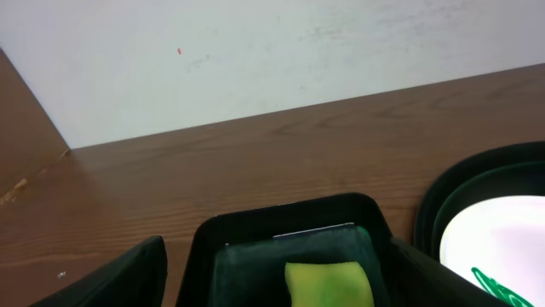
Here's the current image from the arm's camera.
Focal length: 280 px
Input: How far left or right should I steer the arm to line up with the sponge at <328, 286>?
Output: right: 1.8 inches
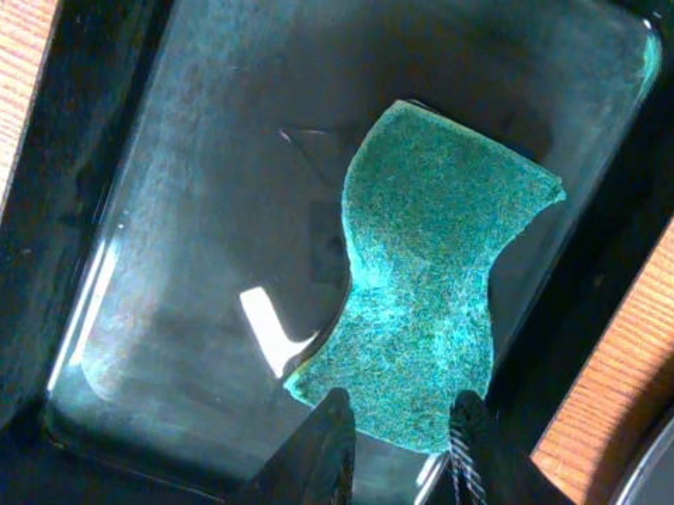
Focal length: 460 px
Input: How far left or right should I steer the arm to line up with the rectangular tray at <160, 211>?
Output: left: 3.6 inches
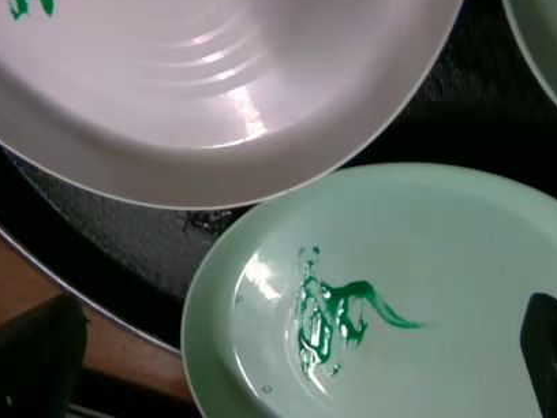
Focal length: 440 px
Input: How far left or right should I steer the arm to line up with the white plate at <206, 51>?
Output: left: 1.2 inches
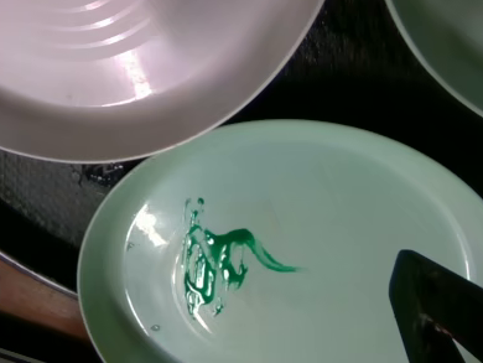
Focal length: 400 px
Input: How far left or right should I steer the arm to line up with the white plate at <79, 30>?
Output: left: 1.6 inches
